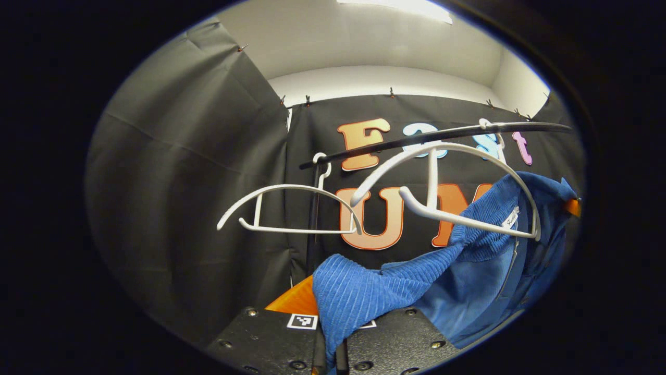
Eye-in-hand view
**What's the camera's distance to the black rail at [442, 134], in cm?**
20.9 cm

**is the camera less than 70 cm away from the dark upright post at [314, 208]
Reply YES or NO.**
YES

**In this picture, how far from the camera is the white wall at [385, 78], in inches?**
60.2 in

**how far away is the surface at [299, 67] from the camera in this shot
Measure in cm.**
173.5 cm

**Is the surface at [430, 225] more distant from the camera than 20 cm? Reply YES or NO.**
YES

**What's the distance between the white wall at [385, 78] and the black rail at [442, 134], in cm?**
197.3 cm

